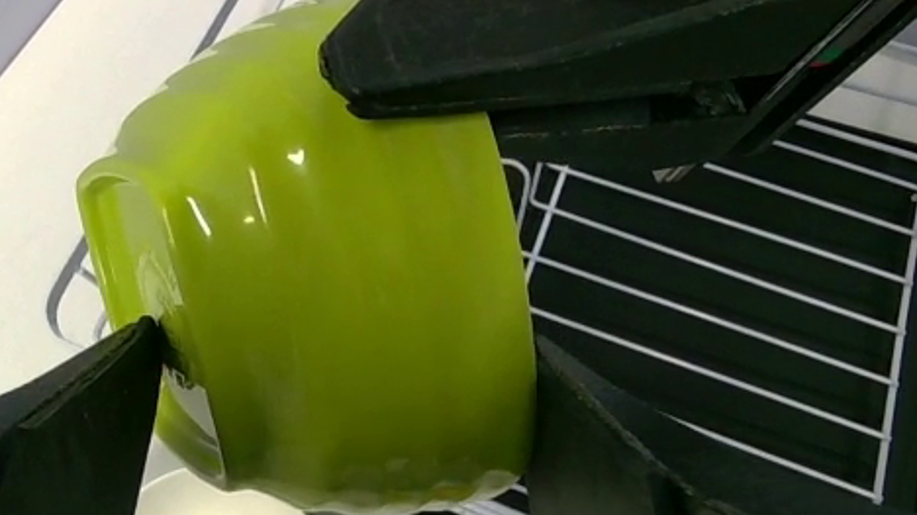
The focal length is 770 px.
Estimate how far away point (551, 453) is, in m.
0.122
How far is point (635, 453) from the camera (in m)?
0.086
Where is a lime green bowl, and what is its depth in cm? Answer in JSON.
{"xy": [334, 290], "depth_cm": 11.3}
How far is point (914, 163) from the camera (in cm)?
43.6
